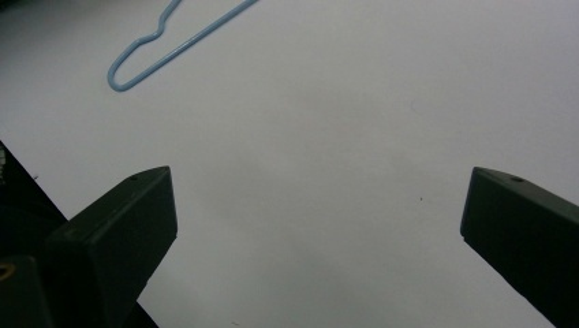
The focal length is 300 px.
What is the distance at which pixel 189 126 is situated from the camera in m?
0.222

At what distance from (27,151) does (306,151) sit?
20.7cm

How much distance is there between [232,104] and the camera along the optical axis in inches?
9.03

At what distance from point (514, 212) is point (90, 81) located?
29.7 centimetres

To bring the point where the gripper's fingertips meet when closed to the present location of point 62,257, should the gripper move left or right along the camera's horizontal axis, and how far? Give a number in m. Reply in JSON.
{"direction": "left", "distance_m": 0.051}

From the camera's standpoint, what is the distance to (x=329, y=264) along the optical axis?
17.1 centimetres

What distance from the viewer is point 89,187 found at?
20.2 cm

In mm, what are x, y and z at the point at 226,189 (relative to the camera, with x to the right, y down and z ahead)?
(-42, 17, 196)

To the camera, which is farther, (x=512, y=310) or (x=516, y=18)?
(x=516, y=18)

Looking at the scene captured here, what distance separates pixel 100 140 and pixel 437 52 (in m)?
0.275

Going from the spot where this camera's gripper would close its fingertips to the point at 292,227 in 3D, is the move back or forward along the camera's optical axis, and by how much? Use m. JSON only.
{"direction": "forward", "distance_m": 0.070}

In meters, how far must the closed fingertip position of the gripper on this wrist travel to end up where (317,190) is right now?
0.082

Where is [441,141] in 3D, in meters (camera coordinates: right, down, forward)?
(0.106, -0.015, 0.205)

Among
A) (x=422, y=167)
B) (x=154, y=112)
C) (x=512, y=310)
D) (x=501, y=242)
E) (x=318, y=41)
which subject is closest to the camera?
(x=501, y=242)

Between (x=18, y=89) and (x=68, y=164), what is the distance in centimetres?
10.3

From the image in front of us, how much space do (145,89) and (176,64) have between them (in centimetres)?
3.4

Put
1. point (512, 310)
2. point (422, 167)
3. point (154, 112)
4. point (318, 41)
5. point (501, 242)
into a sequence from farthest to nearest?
1. point (318, 41)
2. point (154, 112)
3. point (422, 167)
4. point (512, 310)
5. point (501, 242)

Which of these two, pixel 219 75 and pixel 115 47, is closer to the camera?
pixel 219 75

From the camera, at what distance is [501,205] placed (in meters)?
0.080

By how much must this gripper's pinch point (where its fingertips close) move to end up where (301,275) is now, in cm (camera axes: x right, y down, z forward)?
(-0.2, 5.7, 5.7)

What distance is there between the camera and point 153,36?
10.63 inches

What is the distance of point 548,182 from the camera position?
7.37 inches

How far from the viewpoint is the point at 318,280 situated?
167mm

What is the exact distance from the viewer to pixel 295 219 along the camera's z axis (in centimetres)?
18.4

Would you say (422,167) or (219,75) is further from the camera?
(219,75)

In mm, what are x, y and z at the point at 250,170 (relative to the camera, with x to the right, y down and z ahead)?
(-26, 4, 202)

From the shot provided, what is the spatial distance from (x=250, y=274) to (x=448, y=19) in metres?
0.268
